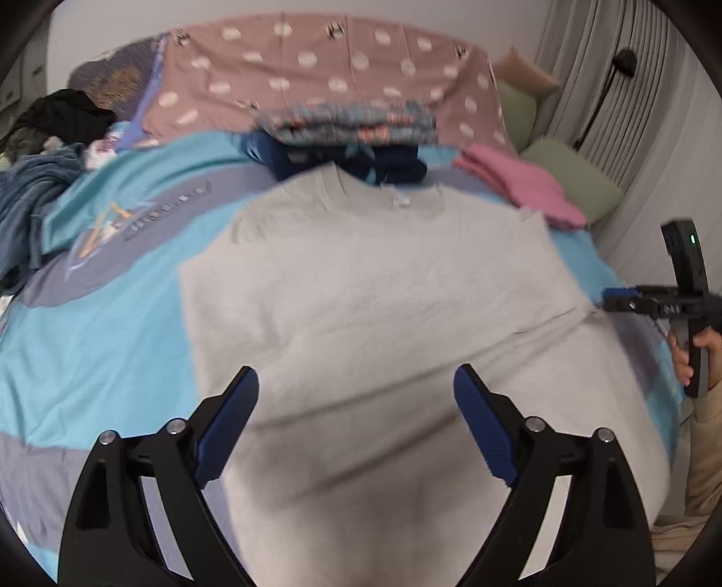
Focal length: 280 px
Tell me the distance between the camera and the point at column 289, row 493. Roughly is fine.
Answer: Depth: 5 in.
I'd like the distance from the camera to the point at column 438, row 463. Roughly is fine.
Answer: Maybe 6 in.
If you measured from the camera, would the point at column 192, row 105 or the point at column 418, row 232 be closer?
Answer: the point at column 418, row 232
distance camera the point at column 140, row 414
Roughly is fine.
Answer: It's roughly 7 in from the lens.
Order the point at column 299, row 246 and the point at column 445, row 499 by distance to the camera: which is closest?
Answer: The point at column 445, row 499 is closer.
